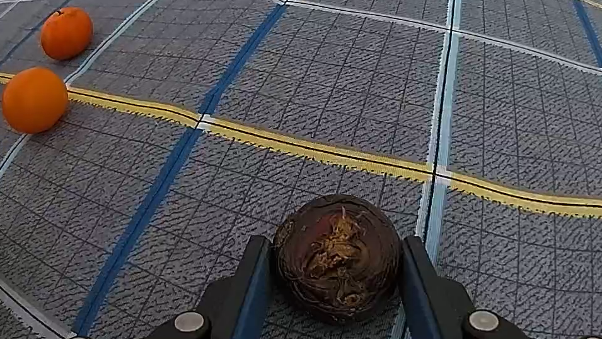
- Before I do anything, I need to know how wide the dark brown wrinkled fruit located at [337, 249] is.
(A) 3.5 centimetres (B) 1.9 centimetres
- A
- Please tell me the depth of the dark brown wrinkled fruit located at [337, 249] as seen from the camera.
(A) 51.7 centimetres (B) 29.9 centimetres (C) 10.0 centimetres (D) 17.3 centimetres
- C
